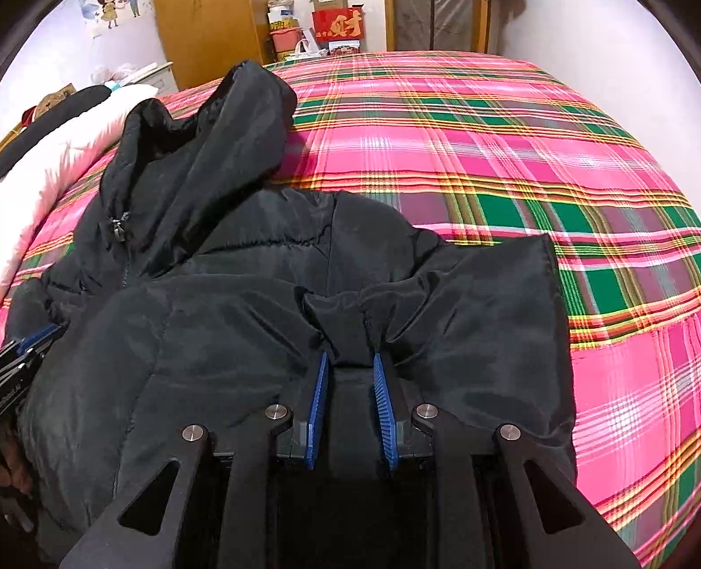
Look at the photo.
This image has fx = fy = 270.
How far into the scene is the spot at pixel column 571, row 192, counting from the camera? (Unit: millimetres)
Looks like 196 mm.

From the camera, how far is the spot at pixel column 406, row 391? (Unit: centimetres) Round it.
The camera is 8 cm from the spot at pixel column 406, row 391.

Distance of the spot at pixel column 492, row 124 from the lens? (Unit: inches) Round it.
Roughly 11 in from the viewpoint.

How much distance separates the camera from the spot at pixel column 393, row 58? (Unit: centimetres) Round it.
I'd say 58 cm.

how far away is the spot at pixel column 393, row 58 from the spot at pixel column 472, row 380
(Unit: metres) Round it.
0.85 m or so.

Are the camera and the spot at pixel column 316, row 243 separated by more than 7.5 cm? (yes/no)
Yes

